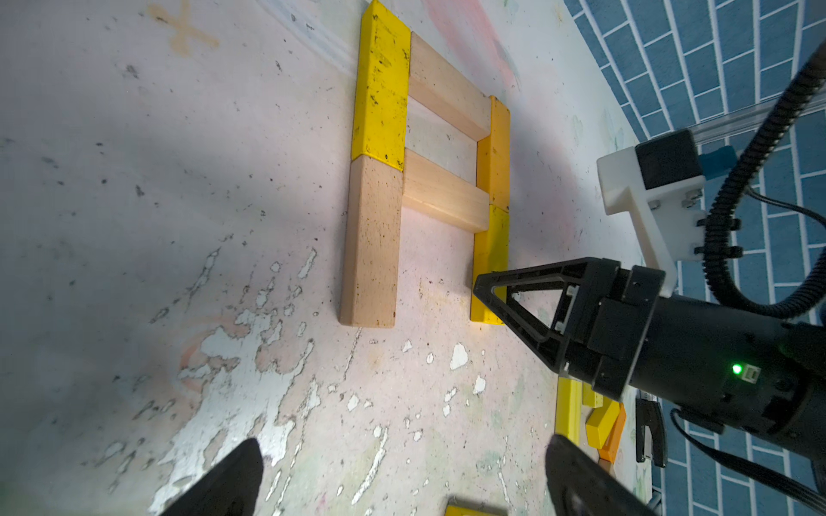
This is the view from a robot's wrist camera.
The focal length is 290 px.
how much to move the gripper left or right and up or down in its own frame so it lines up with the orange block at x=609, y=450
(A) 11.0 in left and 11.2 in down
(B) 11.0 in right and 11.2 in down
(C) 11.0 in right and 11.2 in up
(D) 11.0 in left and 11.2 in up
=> (B)
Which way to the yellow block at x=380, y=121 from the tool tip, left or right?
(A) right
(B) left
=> (B)
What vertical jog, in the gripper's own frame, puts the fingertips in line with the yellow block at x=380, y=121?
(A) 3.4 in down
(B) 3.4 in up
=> (B)
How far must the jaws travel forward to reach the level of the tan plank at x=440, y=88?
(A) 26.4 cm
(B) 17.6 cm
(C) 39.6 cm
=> (B)
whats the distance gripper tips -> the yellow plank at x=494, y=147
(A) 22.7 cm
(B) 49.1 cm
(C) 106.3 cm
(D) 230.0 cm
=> (A)
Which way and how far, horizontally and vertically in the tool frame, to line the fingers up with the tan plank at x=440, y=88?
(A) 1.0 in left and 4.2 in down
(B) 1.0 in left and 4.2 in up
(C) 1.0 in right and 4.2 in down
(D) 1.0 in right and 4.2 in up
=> (D)
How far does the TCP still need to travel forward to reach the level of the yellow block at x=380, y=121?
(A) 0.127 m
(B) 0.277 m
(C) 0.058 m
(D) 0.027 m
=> (A)
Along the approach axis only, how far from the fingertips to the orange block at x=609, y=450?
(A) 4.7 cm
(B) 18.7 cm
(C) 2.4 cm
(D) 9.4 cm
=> (B)
